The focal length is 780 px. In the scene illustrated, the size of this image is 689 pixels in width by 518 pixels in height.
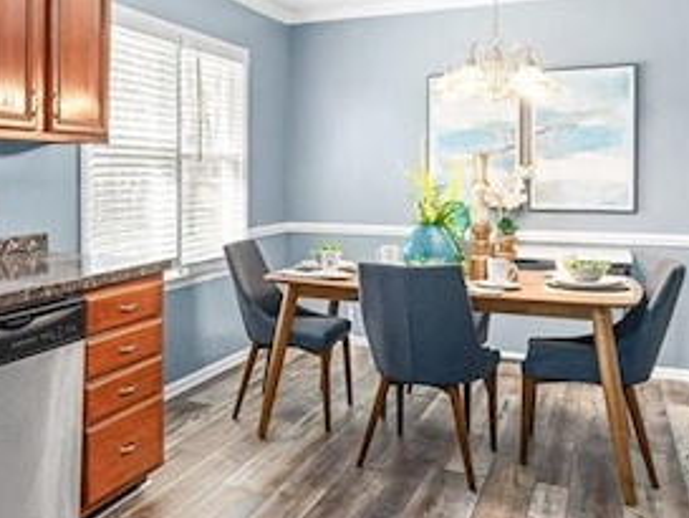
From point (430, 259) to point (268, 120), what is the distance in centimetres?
230

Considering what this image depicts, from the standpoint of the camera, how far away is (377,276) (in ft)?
10.7

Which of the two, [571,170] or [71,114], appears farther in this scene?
[571,170]

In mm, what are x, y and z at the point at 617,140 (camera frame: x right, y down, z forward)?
(1655, -760, 5126)

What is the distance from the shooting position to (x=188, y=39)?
4380mm

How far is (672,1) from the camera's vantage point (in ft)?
16.4

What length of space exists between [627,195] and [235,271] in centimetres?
258

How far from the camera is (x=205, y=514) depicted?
2974 mm

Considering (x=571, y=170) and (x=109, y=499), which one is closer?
(x=109, y=499)

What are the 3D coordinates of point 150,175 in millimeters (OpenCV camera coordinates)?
(-1078, -460, 4181)

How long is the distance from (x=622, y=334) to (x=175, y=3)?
283cm

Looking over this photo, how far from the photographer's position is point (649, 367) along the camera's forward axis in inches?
140

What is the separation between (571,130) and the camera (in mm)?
5168

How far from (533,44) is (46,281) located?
3881 mm

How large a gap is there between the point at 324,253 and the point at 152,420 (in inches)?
52.2

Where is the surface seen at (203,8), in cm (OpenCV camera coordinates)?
(-86, -153, 457)

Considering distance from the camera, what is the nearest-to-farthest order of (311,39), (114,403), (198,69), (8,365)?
(8,365)
(114,403)
(198,69)
(311,39)

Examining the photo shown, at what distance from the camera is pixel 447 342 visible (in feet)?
10.8

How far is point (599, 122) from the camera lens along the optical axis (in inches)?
202

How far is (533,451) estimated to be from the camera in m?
3.83

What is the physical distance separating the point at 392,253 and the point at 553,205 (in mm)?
1594

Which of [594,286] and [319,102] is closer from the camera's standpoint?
[594,286]

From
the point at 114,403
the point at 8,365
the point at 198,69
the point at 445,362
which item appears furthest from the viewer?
the point at 198,69
